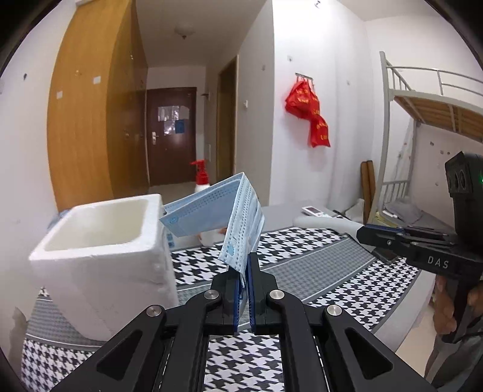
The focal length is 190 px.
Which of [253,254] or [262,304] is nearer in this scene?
[262,304]

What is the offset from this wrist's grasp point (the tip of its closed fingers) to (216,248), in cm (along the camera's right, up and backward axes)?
(-6.3, -5.7, -30.0)

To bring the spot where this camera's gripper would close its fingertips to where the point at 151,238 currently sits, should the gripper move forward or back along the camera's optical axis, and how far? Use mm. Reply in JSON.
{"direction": "forward", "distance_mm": 37}

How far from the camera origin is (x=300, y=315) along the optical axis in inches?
2.57

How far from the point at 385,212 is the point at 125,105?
2.705 m

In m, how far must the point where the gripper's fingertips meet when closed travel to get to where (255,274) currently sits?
0.036

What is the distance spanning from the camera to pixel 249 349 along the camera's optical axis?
0.201 m

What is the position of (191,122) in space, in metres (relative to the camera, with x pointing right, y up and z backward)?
(-1.045, 1.783, -3.405)

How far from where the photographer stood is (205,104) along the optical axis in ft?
10.600

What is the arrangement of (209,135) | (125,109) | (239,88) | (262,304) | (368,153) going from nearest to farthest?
(262,304)
(125,109)
(239,88)
(368,153)
(209,135)

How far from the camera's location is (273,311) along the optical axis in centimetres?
7.2

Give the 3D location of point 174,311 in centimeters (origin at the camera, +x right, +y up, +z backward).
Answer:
(-3.1, -4.7, -7.2)

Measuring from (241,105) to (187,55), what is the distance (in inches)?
77.99

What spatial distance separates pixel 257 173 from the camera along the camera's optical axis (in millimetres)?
1713

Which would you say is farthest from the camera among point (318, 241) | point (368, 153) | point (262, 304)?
point (368, 153)

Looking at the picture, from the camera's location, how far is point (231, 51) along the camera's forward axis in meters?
1.811

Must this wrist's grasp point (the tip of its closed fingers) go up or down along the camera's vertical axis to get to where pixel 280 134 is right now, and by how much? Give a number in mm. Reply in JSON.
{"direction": "up", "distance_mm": 643}

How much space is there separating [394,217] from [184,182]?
3686 mm

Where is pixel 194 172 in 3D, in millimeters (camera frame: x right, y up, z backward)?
(-1041, 807, -3830)

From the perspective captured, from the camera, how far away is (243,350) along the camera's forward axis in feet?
0.656

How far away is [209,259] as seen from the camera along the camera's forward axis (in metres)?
0.393

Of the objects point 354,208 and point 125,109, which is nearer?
point 125,109

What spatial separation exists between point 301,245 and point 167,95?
12.668 ft

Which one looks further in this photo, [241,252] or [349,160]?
[349,160]

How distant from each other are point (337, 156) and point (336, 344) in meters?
2.030

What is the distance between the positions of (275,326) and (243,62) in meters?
2.271

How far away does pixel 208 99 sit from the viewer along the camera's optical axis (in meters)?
2.975
